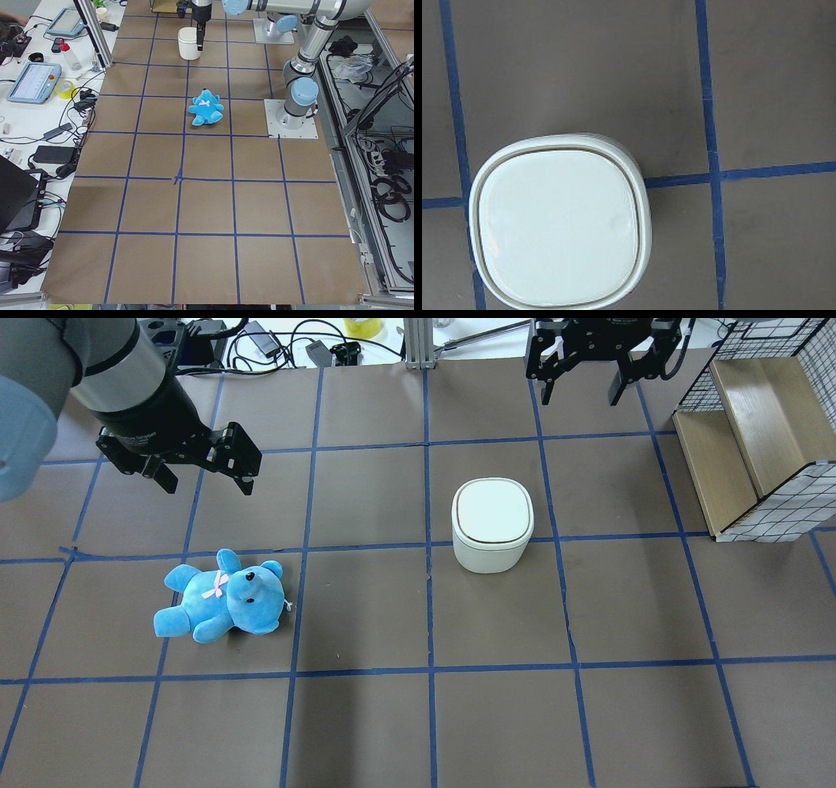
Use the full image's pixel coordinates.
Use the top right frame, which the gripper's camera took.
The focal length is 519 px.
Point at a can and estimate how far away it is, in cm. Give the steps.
Location: (559, 224)
Edges: (470, 235), (649, 213)
Apparent span = √((649 − 470)² + (235 − 213)²) = 180 px
Physical span ≈ 13.5 cm
Distance = focal length × physical span ÷ apparent span = 519 × 13.5 ÷ 180 = 38.9 cm
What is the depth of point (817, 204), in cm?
51.6
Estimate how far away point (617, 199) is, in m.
0.384
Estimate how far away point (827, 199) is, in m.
0.516
